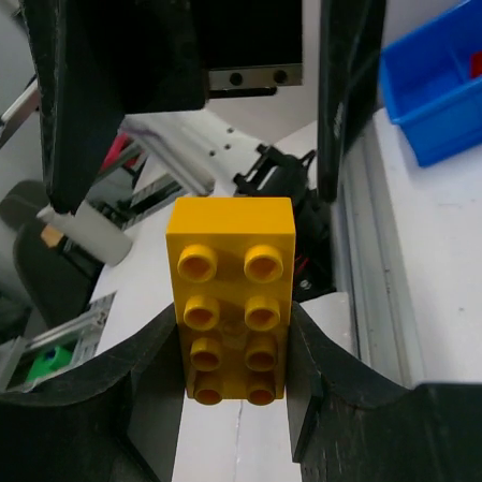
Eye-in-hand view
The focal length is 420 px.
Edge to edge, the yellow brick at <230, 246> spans 3.1 centimeters.
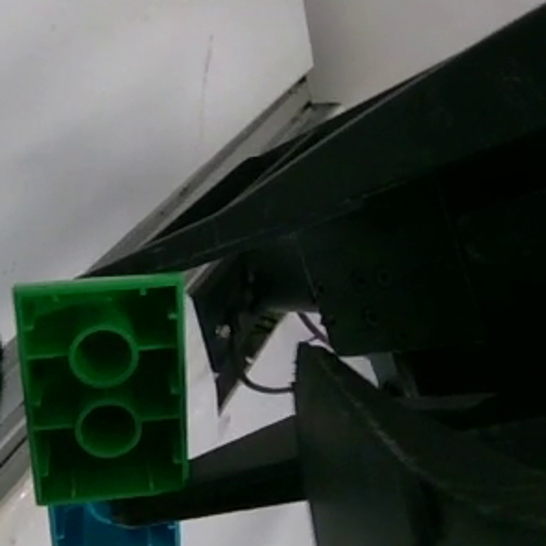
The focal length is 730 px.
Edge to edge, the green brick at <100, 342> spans 3.1 centimeters.
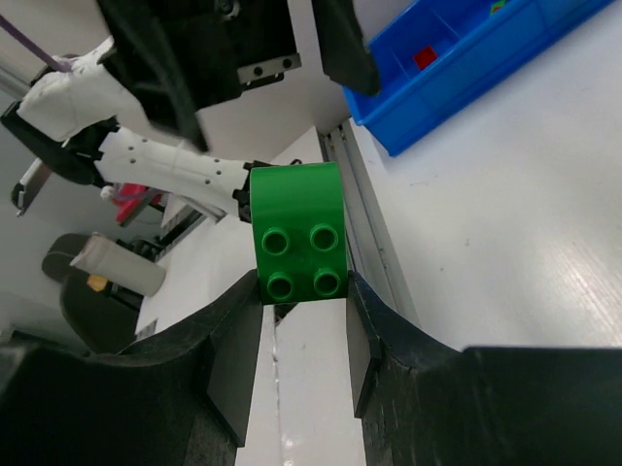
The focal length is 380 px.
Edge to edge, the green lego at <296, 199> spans 3.1 centimeters.
